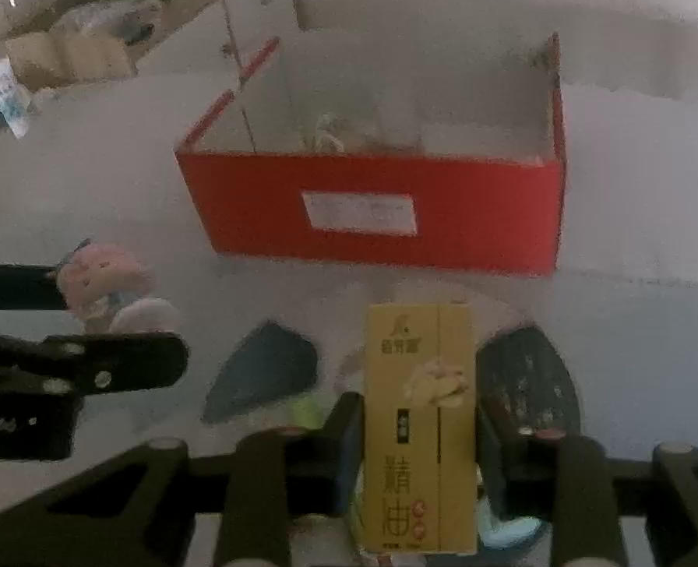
Query: From this vantage point, how far off is the spot at pixel <333, 243> in inches?
Result: 16.8 inches
Query: What distance is the spot at pixel <75, 360> from the camera at in inches?
Result: 5.7 inches
Query: I want to know how far the spot at pixel <459, 237> is from the camera. Report lengths in inches.
Result: 15.3 inches
